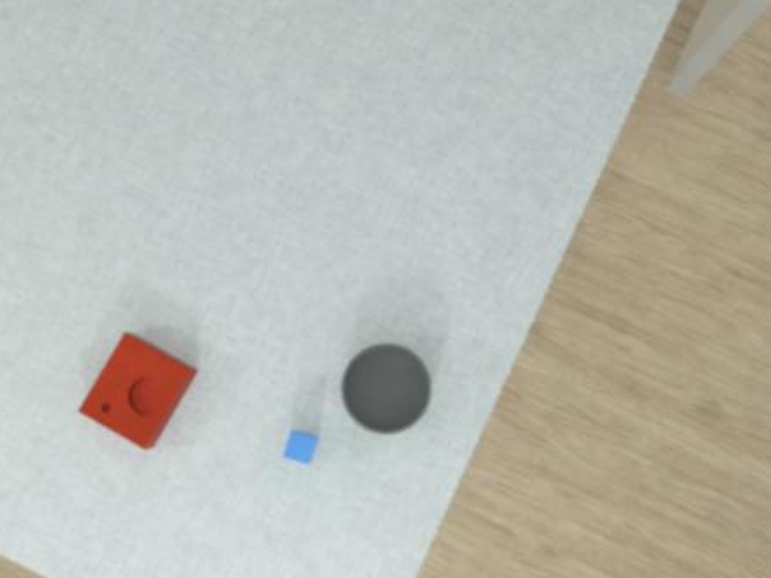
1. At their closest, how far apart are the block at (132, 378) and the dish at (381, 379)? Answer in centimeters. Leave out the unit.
15.9
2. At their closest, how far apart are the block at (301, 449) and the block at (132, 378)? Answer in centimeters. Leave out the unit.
12.4
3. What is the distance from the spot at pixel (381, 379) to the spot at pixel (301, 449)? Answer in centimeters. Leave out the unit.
11.1
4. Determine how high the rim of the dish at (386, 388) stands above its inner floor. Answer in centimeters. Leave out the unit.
2.9
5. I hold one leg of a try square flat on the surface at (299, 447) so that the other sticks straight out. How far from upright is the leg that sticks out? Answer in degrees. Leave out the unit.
1
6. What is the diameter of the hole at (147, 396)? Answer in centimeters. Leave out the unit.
4.1
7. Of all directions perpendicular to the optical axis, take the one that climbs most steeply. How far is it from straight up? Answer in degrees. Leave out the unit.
81
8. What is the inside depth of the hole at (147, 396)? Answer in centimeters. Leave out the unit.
1.0
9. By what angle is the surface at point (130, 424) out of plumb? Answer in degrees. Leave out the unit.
90
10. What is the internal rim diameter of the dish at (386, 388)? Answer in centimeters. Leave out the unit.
8.7
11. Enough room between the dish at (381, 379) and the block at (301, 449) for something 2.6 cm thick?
Yes
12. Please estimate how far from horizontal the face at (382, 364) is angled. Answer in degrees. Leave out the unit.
0
